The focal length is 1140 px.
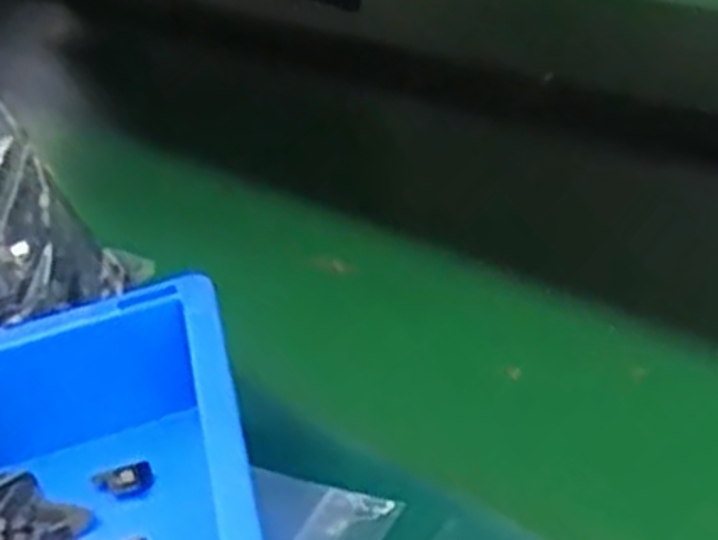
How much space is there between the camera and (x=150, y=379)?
0.47 m

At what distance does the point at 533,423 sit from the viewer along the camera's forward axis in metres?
0.47

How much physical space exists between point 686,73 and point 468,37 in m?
0.20

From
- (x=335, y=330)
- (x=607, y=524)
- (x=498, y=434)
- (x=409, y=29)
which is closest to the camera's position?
(x=607, y=524)

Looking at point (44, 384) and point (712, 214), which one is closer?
point (44, 384)

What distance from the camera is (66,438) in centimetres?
46.8

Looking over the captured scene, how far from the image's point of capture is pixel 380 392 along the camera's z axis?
1.576 ft

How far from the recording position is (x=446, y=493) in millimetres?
432

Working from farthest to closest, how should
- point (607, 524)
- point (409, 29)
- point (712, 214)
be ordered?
point (409, 29) > point (712, 214) > point (607, 524)

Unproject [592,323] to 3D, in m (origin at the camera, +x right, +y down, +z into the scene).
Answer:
(0.113, 0.026, 0.550)

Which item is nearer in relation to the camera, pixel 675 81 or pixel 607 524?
pixel 607 524

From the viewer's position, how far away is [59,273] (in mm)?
491

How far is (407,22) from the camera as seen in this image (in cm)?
91.3

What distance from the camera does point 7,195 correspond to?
1.543 feet

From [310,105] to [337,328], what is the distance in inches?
17.17

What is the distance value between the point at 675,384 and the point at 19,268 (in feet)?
0.92

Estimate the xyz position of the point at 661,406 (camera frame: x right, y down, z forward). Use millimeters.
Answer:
(128, 58, 481)

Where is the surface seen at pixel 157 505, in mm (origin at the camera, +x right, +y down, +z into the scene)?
(-73, 85, 426)

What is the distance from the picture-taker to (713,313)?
2.279ft

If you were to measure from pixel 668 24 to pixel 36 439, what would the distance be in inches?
26.54

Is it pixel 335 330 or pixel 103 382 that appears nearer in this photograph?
pixel 103 382

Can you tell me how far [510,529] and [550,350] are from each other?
121 mm

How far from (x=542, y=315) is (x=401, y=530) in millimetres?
173
